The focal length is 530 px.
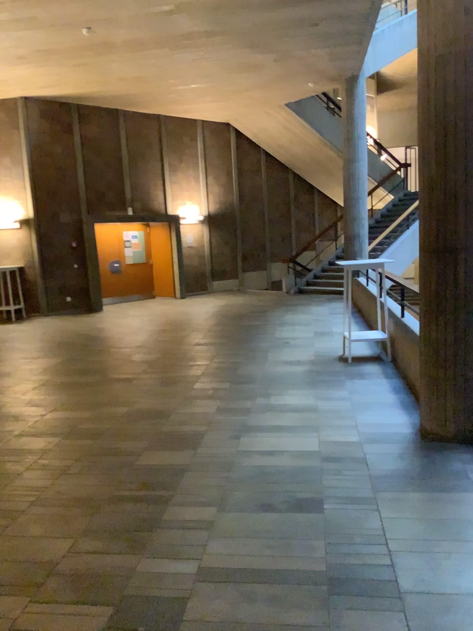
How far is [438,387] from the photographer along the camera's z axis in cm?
373

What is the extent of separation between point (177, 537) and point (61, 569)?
0.57 metres

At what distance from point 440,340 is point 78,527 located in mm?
2613

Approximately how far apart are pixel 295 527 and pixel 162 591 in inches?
30.7

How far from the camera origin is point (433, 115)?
11.6ft

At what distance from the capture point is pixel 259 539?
2672mm

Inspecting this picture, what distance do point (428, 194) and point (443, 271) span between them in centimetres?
54

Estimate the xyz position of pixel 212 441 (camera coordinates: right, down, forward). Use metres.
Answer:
(-0.18, 1.01, 4.02)

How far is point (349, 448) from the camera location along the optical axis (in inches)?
147

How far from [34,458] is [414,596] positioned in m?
2.74

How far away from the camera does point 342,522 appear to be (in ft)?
9.14

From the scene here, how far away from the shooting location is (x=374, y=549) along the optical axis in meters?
2.55

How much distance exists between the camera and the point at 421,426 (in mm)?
3902

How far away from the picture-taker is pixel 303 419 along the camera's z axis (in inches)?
173

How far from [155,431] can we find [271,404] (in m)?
1.12

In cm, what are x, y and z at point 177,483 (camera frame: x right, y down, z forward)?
(-37, 111, 335)

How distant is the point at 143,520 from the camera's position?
292 cm

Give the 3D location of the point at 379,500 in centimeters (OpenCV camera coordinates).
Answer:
(82, 109, 300)
